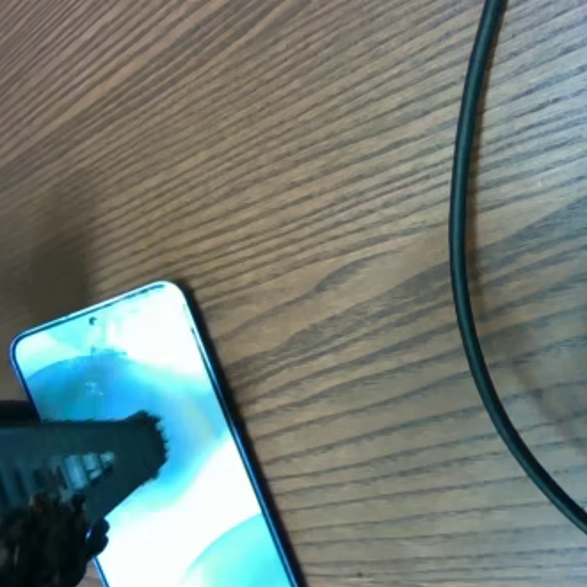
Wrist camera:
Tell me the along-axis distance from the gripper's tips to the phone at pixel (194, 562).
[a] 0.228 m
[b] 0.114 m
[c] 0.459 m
b
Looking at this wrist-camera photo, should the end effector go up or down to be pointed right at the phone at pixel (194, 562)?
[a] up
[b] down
b
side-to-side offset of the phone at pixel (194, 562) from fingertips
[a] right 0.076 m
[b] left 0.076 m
b
